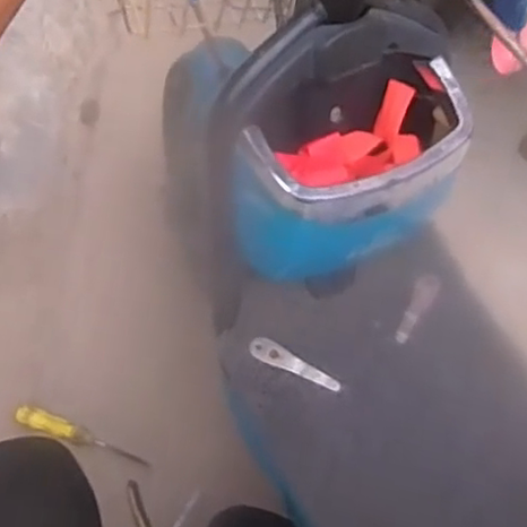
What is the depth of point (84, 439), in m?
0.973
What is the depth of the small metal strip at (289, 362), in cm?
72.1
